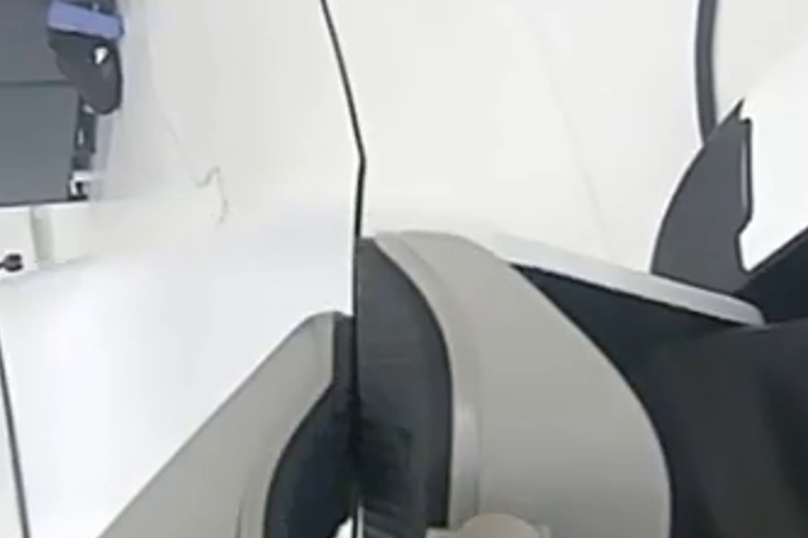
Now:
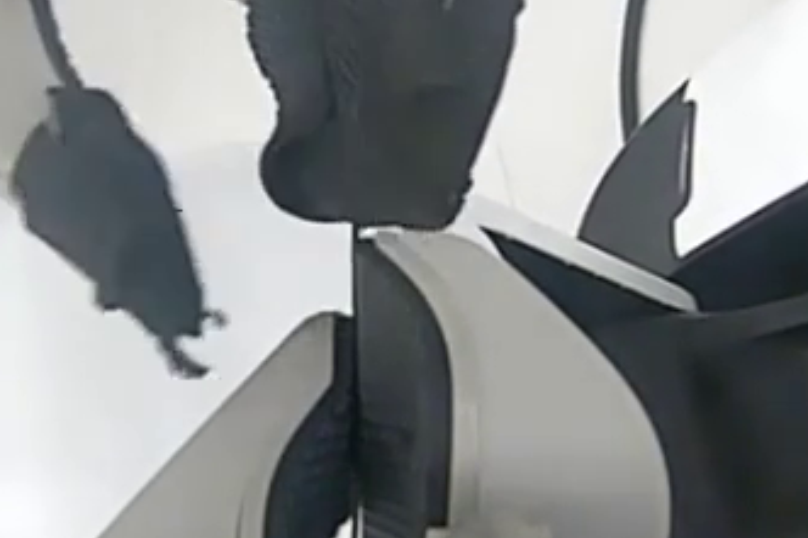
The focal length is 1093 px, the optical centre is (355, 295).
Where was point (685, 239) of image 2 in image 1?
[750, 254]
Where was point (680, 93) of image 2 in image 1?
[737, 111]
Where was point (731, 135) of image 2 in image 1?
[785, 149]
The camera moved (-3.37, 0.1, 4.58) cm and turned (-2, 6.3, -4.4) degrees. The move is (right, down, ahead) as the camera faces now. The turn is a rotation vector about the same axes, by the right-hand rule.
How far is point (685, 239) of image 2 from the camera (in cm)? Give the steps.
Match in image 1: (750, 254)
Lens distortion: small
With the camera's turn undone = (750, 254) rotated by (2, -6.3, 4.4) degrees = (623, 243)
Disparity in x = 623 − 685 = -62 px
Pixels from centre = 623 − 355 = 268 px
Depth = (focal length × move right − pixels from centre × move ahead) ÷ disparity = (1093 × (-3.37) − 268 × 4.58) ÷ (-62) = (-3683.41 − 1227.44) ÷ (-62) = -4910.85 ÷ (-62) = 79.2 cm
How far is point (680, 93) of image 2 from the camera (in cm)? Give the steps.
Match in image 1: (737, 111)
Lens distortion: small
With the camera's turn undone = (737, 111) rotated by (2, -6.3, 4.4) degrees = (622, 103)
Disparity in x = 622 − 680 = -58 px
Pixels from centre = 622 − 355 = 267 px
Depth = (focal length × move right − pixels from centre × move ahead) ÷ disparity = (1093 × (-3.37) − 267 × 4.58) ÷ (-58) = (-3683.41 − 1222.86) ÷ (-58) = -4906.27 ÷ (-58) = 84.6 cm
